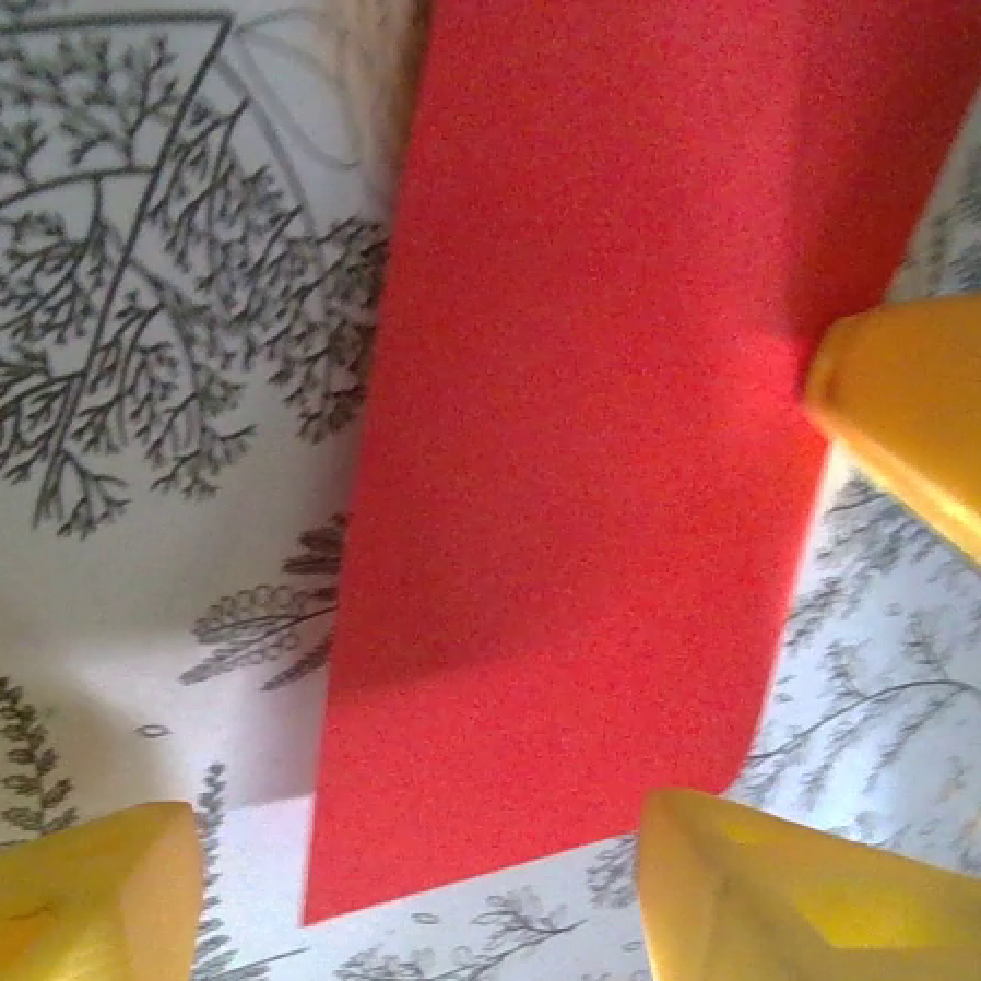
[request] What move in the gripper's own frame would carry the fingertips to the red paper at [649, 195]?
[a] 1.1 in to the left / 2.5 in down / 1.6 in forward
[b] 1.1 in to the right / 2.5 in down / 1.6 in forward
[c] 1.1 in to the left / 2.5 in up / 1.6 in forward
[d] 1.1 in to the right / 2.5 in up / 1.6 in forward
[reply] d
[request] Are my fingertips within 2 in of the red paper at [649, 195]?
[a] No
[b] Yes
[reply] a
